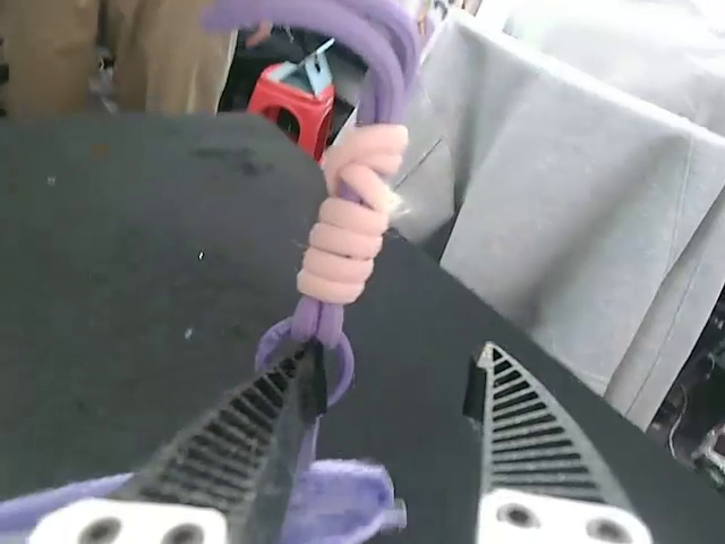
Quick one: the point at (142,142) or the point at (577,350), which is farther out from the camera? Reply in plain English. -> The point at (577,350) is further away.
From the point at (647,247), how far is the point at (142,142)? Reply in plain English. -> The distance is about 65.6 centimeters.
Determine whether the point at (449,150) is located at a distance greater than 200 centimeters from the camera. -> No.
i need the depth for the point at (478,109)
Reply in plain English. -> About 69.6 centimeters.
The point at (647,247) or the point at (265,387), farther from camera? Reply in plain English. -> The point at (647,247), I'd say.
Please tell me the depth of the point at (450,176) as seen from the camera. Reply in plain English. -> 75.2 centimeters.
